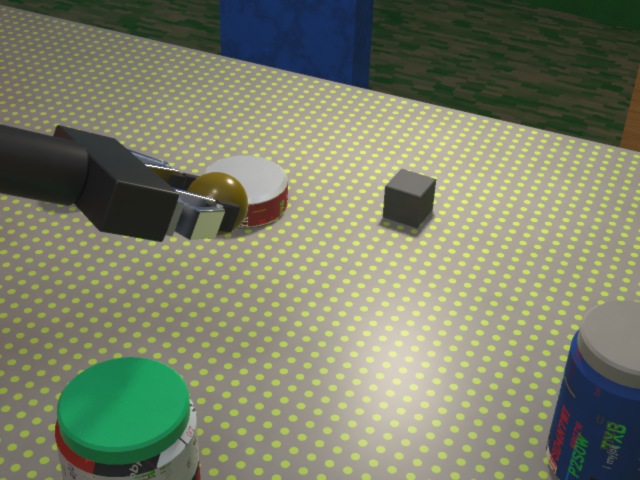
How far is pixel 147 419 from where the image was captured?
585 millimetres

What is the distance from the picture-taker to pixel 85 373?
615 mm

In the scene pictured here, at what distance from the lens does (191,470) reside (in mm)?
614

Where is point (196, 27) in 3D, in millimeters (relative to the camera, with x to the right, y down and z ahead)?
(-435, -748, 3425)

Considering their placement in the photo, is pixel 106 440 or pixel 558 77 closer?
pixel 106 440

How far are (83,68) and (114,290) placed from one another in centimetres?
44.1

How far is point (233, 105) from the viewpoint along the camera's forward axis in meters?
1.128

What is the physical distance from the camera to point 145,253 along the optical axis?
0.894m

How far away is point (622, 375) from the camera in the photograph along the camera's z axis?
0.609 metres

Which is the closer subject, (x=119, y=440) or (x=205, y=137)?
(x=119, y=440)

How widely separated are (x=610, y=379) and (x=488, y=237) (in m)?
0.328

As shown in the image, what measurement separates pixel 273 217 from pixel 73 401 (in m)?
0.374

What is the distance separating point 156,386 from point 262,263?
0.293 meters

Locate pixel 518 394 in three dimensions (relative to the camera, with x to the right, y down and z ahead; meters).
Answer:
(0.155, 0.121, 0.761)

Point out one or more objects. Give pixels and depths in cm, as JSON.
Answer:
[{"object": "jar", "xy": [127, 423], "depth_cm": 58.2}]

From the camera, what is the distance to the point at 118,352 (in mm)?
787

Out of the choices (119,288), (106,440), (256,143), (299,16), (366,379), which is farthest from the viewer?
(299,16)

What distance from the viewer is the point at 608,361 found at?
0.612 metres
